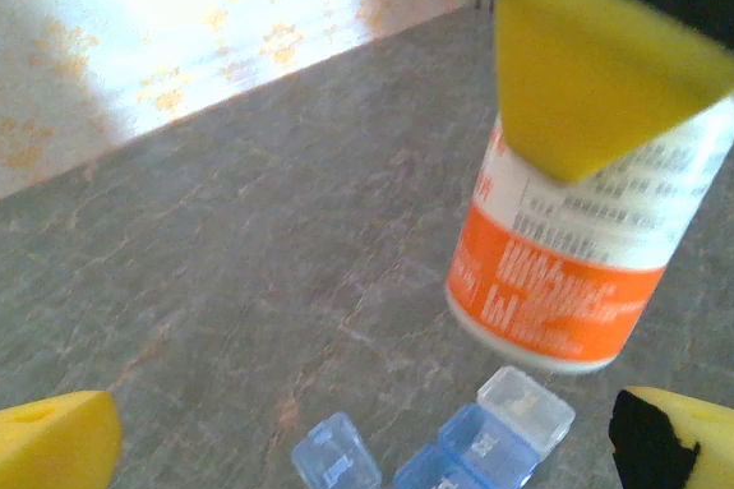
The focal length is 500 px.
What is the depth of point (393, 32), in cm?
67.2
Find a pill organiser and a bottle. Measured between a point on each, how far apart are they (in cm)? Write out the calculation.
Pill organiser: at (458, 480), depth ~ 21.3 cm
Bottle: at (558, 263), depth ~ 9.8 cm
Difference in the image plane ~ 10.0 cm
Depth difference = 21.3 - 9.8 = 11.5 cm
Distance = sqrt(difference in the image plane**2 + depth difference**2) = sqrt(10.0**2 + 11.5**2) = 15.2 cm
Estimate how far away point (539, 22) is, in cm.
6.8
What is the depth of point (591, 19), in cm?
6.3
